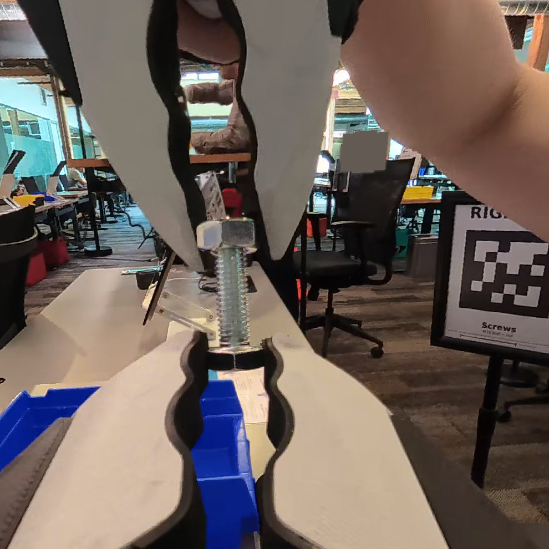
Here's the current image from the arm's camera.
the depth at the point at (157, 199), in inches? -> 5.3 inches, roughly.
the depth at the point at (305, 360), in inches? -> 4.4 inches, roughly.
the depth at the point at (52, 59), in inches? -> 5.1 inches, roughly.
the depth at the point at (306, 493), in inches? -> 2.8 inches, roughly.
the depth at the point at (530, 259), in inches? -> 33.0 inches, roughly.
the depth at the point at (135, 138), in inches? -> 5.1 inches, roughly.
